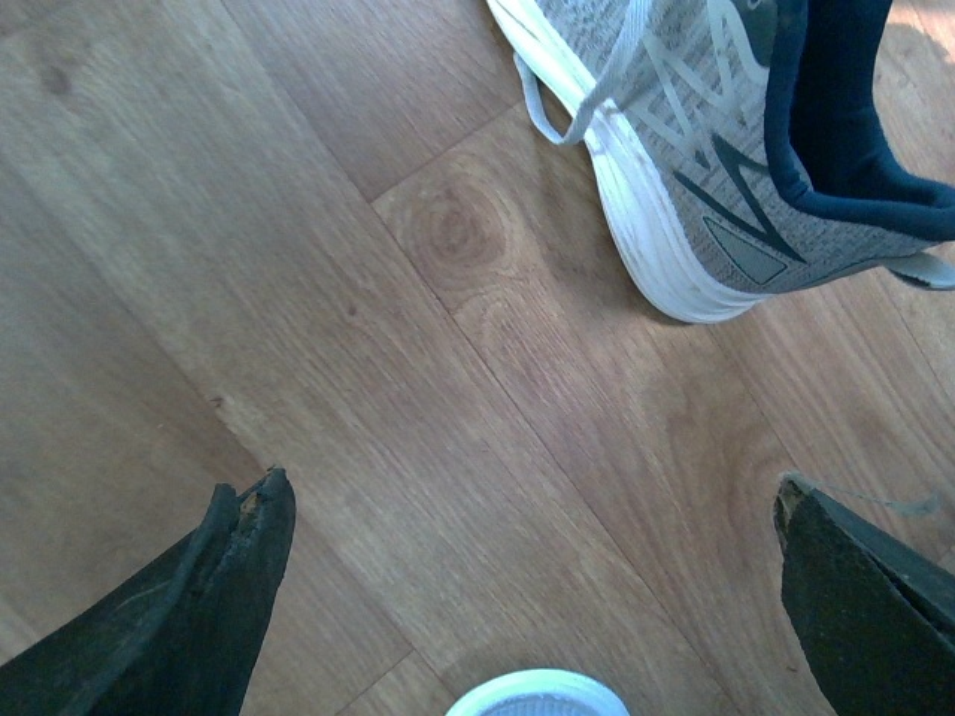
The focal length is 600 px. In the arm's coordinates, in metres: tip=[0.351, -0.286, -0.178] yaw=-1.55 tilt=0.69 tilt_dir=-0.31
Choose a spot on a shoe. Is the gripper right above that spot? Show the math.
Shoe: at (539, 692)
Going straight down, the gripper lands at: (389, 457)
Error right in the image ~ 0.070 m
Error up in the image ~ -0.102 m
Image right, in the arm's axes = (cos(yaw), sin(yaw)) = (cos(-1.55), sin(-1.55)) = (0.021, -1.000)
Image up, in the arm's axes = (-sin(yaw), cos(yaw)) = (1.000, 0.021)
Move = error right * image right + error up * image up = 0.070 * (0.021, -1.000) + (-0.102) * (1.000, 0.021) = (-0.101, -0.072) m
New position = tip + move = (0.351, -0.286) + (-0.101, -0.072) = (0.250, -0.358) m
Distance to move = sqrt((-0.101)**2 + (-0.072)**2) = 0.124 m
Lined up (within 0.02 m)? 0.124 >= 0.02, so no
